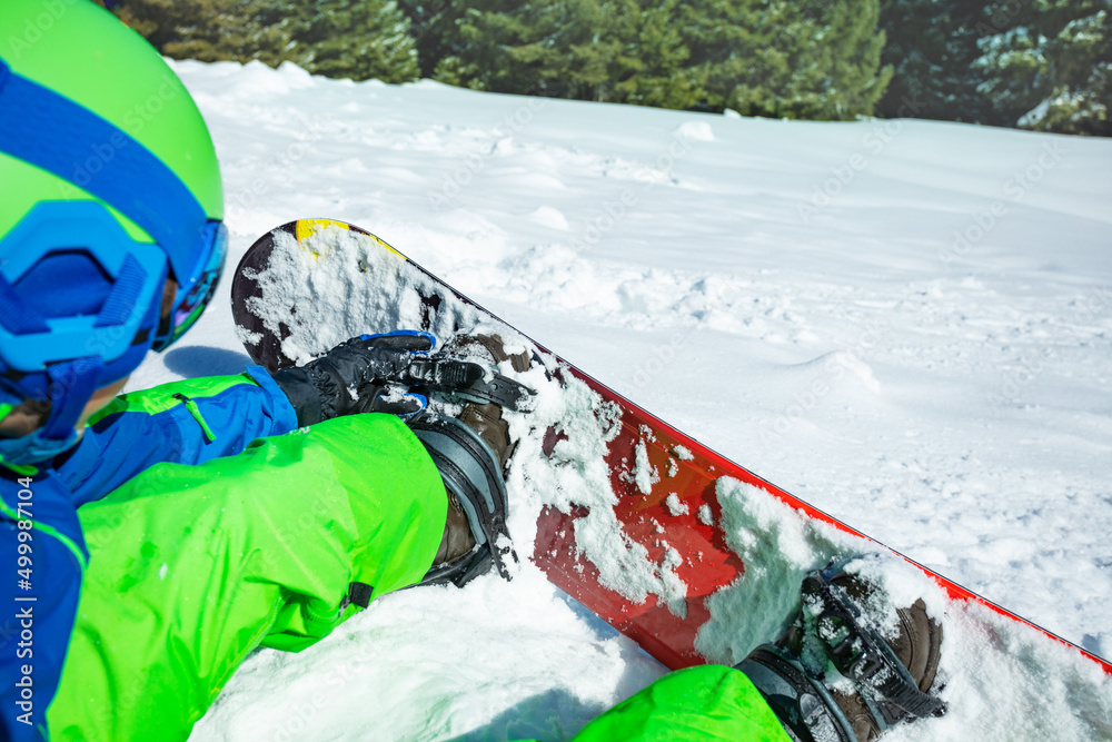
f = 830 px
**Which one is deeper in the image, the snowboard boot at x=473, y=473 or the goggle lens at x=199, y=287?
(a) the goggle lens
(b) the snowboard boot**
b

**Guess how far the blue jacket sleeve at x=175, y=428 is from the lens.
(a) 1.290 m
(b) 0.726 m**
b

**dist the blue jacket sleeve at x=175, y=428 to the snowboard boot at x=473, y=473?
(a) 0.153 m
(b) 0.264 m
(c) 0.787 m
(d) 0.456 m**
b

